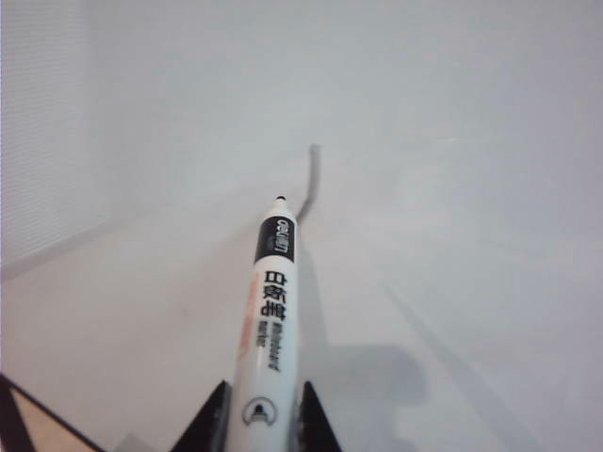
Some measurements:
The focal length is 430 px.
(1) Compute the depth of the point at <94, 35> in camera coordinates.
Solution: 58.1cm
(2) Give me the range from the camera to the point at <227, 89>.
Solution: 62.2cm
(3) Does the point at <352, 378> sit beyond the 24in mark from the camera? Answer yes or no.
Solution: no
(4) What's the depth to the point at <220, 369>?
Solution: 33.9cm
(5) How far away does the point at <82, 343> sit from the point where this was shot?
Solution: 45.1cm
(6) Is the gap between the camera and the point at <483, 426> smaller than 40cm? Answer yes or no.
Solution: yes
